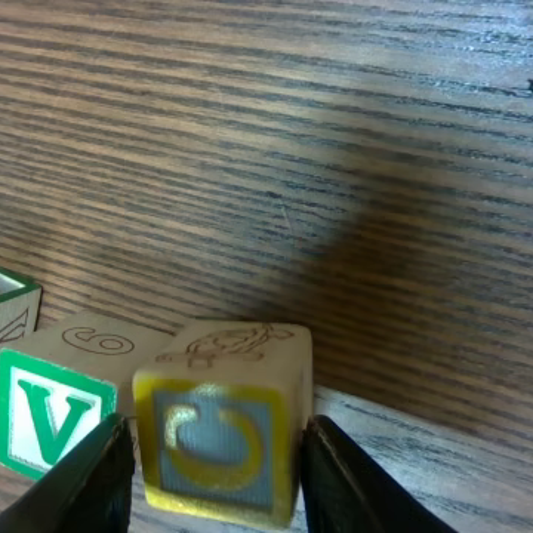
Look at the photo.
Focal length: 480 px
Tell me the sideways offset of the yellow-faced block located at (224, 387) relative to the end effector.
Right: 2mm
What's the depth of the yellow-faced block located at (224, 387) in this frame?
84mm
how far is the yellow-faced block located at (224, 387) off the gripper line vertically in the hand cam
Up: 17mm
